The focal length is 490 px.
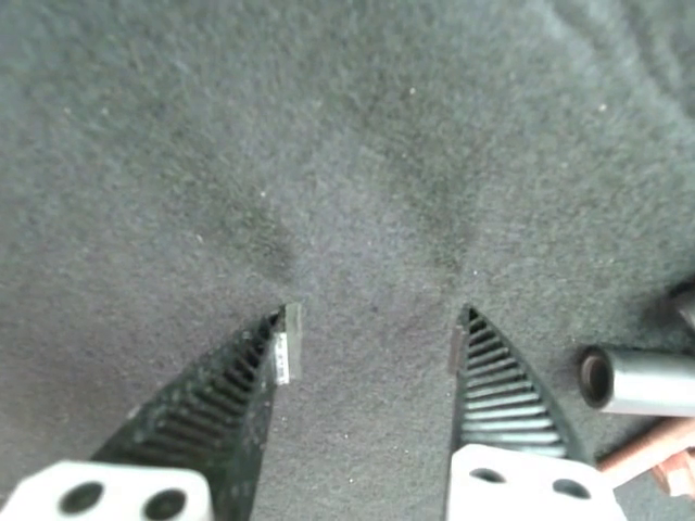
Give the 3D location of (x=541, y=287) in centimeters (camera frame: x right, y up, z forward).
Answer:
(5.3, -0.8, 12.8)

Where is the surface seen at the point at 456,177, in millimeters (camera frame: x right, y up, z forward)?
(27, 18, 112)

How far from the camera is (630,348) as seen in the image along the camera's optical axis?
136 mm

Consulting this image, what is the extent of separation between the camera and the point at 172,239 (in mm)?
126

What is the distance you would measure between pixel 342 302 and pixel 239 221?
0.035 metres

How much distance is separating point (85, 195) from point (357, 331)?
79mm

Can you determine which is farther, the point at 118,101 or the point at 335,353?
the point at 335,353

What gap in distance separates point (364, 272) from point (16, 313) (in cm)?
10.2

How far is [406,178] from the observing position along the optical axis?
0.370ft

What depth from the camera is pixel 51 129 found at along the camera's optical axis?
0.112 m

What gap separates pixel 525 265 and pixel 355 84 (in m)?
0.062

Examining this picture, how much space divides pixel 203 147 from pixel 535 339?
0.332 feet

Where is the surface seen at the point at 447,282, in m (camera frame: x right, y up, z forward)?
(0.029, -0.007, 0.129)

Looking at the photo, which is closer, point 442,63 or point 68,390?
point 442,63

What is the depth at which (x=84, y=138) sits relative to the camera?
11.3 cm

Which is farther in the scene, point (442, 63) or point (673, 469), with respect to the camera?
point (673, 469)

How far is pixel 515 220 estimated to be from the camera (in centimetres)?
11.7

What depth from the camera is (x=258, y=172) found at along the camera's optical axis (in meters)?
0.114

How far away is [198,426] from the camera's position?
90 millimetres

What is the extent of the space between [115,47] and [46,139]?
0.096ft

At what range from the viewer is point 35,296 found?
5.51 inches
